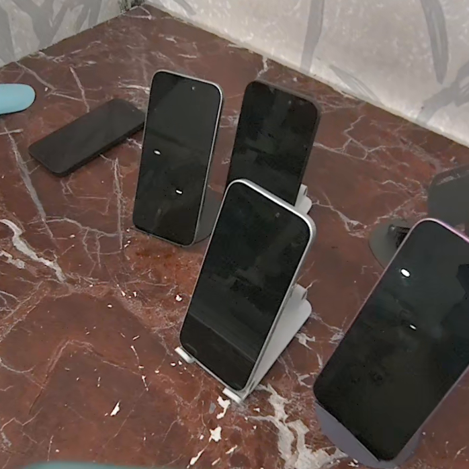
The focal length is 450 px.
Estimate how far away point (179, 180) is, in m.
0.430
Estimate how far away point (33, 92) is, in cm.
64.1
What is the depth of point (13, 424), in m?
0.356
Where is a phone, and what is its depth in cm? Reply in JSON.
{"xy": [93, 134], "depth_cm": 57.5}
